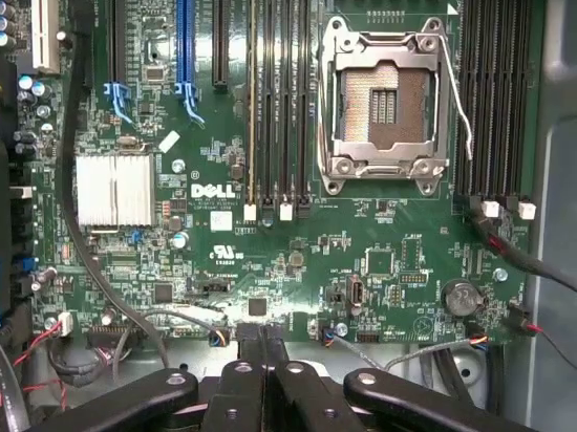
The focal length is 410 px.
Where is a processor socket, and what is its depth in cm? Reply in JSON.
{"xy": [384, 89], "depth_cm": 24.0}
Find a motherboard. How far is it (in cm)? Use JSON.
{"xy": [298, 124], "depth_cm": 24.3}
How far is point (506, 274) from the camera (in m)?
0.248
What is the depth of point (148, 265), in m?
0.256
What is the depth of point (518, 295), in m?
0.251
